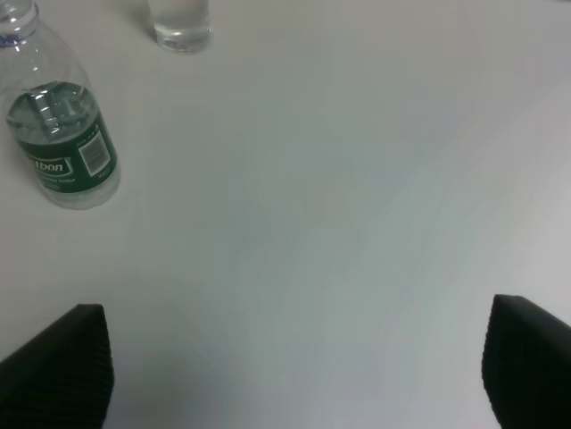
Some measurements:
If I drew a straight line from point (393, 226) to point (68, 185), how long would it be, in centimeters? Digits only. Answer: 24.1
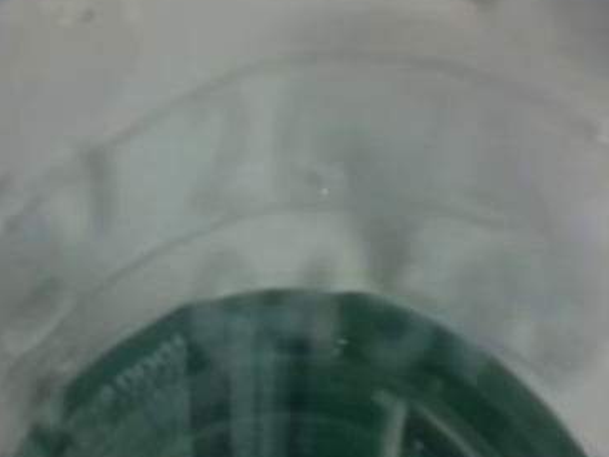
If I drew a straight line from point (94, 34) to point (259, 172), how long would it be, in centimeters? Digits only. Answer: 5.5
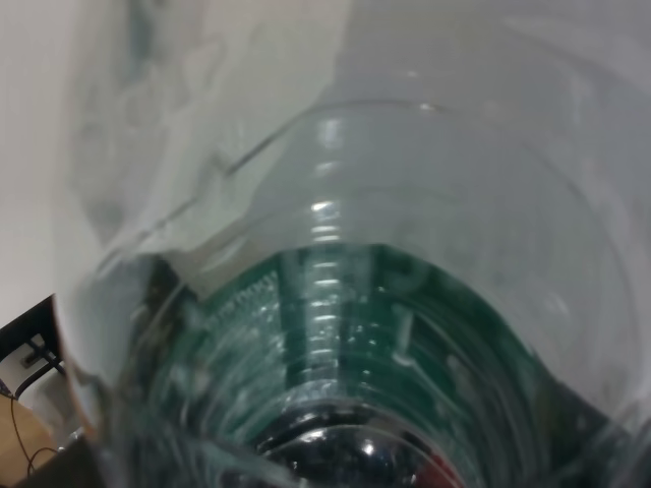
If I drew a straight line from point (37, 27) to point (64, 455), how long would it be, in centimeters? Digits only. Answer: 19.0
